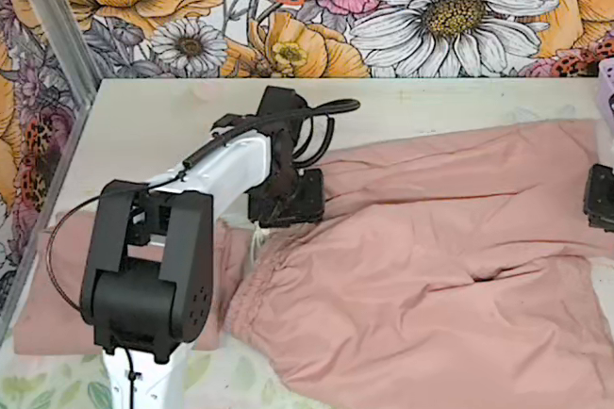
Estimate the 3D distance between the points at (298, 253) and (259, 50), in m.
0.428
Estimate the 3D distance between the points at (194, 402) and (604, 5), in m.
0.844
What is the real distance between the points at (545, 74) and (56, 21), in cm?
82.0
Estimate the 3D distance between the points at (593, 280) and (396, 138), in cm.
38.8
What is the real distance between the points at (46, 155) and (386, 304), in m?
0.607
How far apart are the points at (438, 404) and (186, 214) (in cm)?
42.8
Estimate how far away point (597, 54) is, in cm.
124.2
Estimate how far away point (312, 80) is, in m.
1.260
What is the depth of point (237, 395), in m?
0.901
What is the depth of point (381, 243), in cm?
95.5
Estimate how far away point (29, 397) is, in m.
0.889
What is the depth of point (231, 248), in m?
1.011
